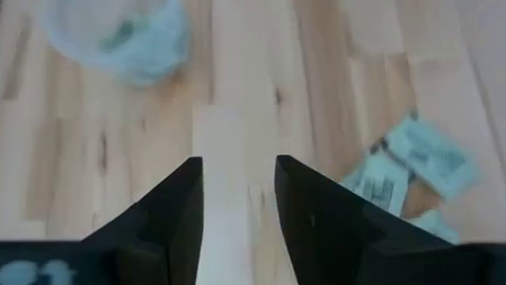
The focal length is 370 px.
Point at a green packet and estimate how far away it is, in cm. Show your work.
Location: (418, 145)
Edges: (417, 174), (447, 139)
Apparent size = √((447 - 417)² + (174 - 139)²) = 46 px
Real size ≈ 3.4 cm
Depth = focal length · real size / apparent size = 370 · 3.4 / 46 = 27.3 cm
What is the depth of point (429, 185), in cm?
25.2
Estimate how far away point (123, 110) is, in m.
0.326
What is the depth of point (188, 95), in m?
0.317
